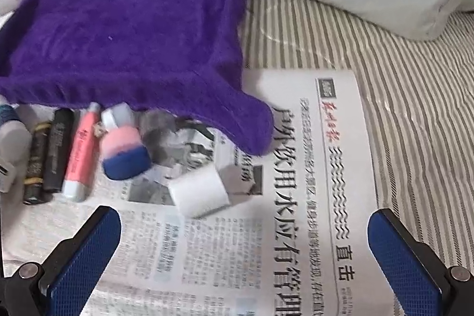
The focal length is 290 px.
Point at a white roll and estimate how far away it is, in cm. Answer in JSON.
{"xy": [197, 193], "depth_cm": 16.7}
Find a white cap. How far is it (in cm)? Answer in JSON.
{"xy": [119, 116], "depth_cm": 20.8}
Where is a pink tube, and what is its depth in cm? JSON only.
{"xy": [77, 184], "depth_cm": 18.8}
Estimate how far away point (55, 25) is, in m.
0.32
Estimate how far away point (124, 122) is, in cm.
20.9
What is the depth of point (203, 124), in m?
0.22
